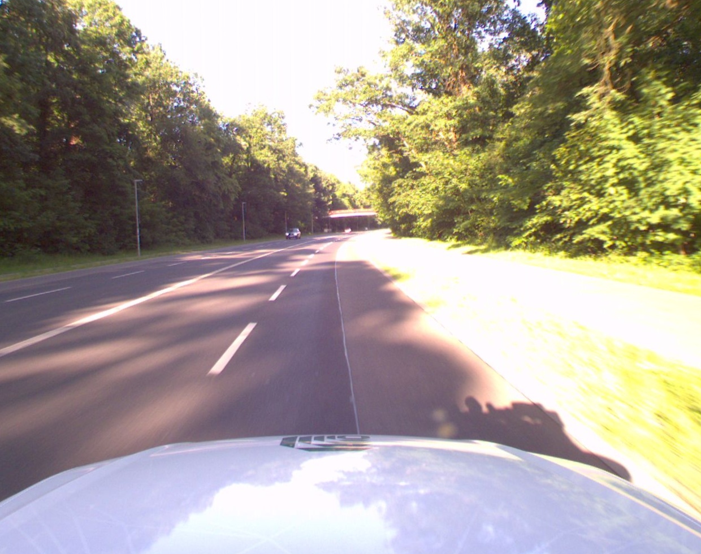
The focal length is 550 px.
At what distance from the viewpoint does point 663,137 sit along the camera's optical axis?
13.7 metres

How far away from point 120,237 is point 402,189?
25164 millimetres

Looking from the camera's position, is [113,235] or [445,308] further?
[113,235]

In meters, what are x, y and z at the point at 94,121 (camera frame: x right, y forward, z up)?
(-18.04, 36.51, 10.74)

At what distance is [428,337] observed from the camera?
26.4 feet

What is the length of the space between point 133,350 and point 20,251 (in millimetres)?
26344

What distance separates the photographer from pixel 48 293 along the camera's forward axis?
13501 millimetres

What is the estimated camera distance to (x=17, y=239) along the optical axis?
2931 centimetres

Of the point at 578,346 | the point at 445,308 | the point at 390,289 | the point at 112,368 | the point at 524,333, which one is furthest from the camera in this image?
the point at 390,289

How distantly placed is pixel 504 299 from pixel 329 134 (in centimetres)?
3662

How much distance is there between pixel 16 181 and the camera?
2817cm

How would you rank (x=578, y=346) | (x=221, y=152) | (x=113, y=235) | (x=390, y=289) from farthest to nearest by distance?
1. (x=221, y=152)
2. (x=113, y=235)
3. (x=390, y=289)
4. (x=578, y=346)

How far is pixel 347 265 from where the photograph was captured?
75.1 ft

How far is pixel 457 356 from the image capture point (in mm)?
6751

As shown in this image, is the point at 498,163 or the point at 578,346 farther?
the point at 498,163

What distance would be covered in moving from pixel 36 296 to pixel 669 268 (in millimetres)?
15874

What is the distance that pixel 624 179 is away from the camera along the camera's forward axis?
15.9 metres

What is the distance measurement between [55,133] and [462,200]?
28.3m

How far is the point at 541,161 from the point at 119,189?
2756 cm

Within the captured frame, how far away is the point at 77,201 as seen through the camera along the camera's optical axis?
37.0m

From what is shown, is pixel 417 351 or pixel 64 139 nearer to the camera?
pixel 417 351

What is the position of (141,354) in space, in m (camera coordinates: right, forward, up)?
(-2.63, 6.80, -0.94)

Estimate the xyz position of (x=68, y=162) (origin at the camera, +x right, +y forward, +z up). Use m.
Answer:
(-18.49, 34.09, 7.34)
